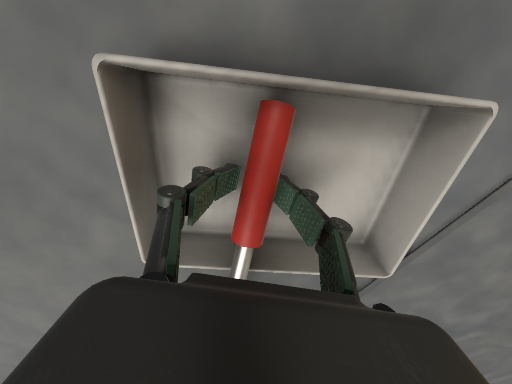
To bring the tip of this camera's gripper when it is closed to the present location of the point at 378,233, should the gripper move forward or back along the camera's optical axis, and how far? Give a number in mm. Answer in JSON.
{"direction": "forward", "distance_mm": 30}

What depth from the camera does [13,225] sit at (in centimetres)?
20.5

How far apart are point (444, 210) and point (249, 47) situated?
0.858 feet

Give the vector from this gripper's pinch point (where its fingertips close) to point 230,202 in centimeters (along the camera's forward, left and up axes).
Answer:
(2.3, 2.6, -1.7)

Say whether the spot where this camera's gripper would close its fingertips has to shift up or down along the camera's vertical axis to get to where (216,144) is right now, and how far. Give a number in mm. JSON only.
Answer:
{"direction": "up", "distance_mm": 37}

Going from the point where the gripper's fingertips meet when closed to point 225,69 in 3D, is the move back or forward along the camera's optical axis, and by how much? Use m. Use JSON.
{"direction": "back", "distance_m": 0.070}

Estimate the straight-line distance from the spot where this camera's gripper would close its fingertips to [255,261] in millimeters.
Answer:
75

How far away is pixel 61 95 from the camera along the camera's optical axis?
14.8 cm

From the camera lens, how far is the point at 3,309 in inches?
10.82

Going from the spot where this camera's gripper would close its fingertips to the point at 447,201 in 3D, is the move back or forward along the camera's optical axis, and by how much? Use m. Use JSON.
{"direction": "forward", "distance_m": 0.032}

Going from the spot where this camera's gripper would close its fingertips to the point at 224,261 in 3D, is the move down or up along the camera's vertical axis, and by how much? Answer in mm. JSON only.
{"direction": "down", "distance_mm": 73}

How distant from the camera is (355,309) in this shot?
0.049 meters

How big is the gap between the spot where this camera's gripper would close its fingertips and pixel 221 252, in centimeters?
7.8

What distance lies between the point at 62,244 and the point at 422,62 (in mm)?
401

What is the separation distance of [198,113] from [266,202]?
93 mm

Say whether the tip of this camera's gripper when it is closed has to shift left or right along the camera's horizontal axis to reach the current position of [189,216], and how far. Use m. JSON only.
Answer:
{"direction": "left", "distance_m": 0.041}

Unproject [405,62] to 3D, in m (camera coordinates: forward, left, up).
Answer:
(0.142, -0.115, 0.100)

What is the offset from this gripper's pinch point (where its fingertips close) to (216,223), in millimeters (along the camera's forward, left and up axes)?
(36, 43, -41)

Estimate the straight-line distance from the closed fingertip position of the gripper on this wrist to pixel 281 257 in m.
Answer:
0.081

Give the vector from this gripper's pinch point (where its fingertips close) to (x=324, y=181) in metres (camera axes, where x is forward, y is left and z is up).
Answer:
(0.014, -0.069, 0.004)
